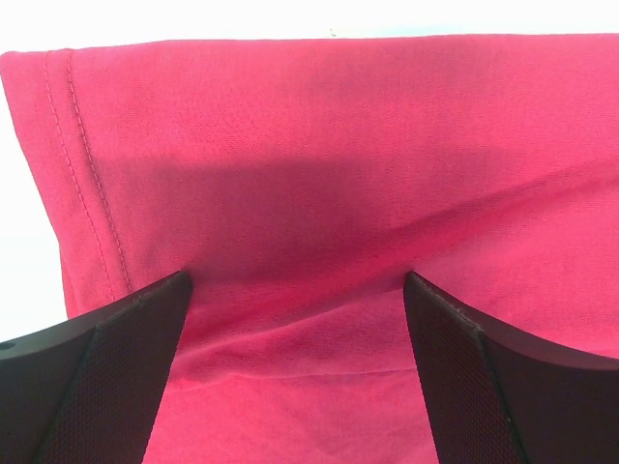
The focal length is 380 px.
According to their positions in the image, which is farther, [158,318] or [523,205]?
[523,205]

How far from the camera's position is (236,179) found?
0.138 meters

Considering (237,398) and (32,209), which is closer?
(32,209)

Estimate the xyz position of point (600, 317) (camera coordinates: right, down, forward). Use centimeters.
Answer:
(12.7, 3.6, 16.4)

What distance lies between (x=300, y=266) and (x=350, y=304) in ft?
0.088

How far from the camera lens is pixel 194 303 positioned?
0.500 ft

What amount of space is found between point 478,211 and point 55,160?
0.515 feet

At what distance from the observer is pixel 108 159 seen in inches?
5.33

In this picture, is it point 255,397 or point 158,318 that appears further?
point 255,397

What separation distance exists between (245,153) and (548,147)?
111mm

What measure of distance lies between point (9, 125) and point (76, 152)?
0.025 m

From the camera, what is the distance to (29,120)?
129 mm

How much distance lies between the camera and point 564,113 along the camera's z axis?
13.7 cm

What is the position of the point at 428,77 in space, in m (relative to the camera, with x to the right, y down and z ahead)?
(0.042, -0.055, 0.132)

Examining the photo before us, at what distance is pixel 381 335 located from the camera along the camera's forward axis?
16.2cm

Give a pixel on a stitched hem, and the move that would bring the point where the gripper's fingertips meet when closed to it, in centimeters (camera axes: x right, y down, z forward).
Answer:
(83, 164), offset (-7.6, -4.2, -1.3)

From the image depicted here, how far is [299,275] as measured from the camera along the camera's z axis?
0.496 feet

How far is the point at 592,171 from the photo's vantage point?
0.144m
